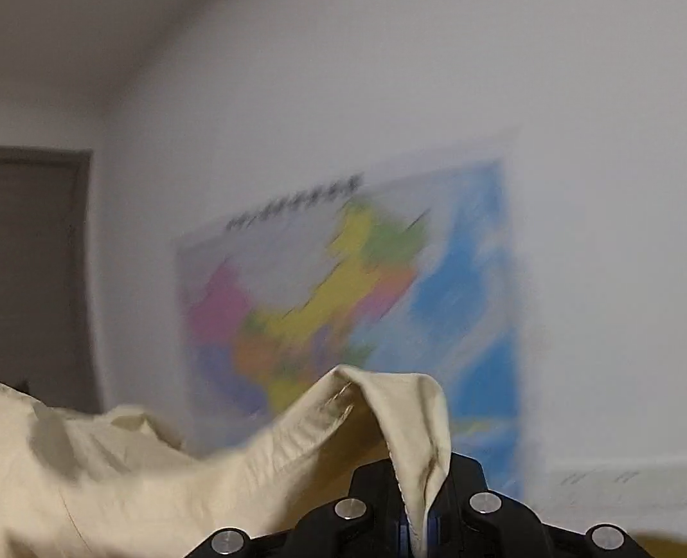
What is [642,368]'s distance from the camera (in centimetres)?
39.5

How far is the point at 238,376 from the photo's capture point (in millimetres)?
950

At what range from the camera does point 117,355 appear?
4.527 ft

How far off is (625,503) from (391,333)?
1.603ft

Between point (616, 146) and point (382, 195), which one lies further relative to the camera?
point (382, 195)

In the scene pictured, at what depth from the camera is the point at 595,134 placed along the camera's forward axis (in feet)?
1.46

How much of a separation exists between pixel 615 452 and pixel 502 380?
0.21 m

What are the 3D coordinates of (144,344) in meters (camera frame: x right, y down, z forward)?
(-0.696, 0.199, 1.246)

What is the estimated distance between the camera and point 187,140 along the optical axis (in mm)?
1074

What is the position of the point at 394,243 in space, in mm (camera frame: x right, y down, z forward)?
(85, -60, 667)

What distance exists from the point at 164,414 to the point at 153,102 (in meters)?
1.08

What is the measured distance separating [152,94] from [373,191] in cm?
109.4

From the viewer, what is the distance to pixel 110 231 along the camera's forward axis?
1.44m

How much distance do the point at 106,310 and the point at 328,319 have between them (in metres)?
1.20

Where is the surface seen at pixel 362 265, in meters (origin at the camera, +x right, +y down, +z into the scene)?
(0.034, -0.024, 0.715)

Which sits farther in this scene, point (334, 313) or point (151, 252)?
point (151, 252)

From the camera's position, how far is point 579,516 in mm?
466

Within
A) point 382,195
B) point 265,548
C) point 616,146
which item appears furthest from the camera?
point 382,195

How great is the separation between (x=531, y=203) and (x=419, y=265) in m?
0.21

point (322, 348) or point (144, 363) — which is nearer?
point (322, 348)

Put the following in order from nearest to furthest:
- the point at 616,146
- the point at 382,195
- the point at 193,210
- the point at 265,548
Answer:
1. the point at 265,548
2. the point at 616,146
3. the point at 382,195
4. the point at 193,210

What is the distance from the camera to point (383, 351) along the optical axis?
69.5 cm

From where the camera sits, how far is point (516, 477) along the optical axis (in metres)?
0.54
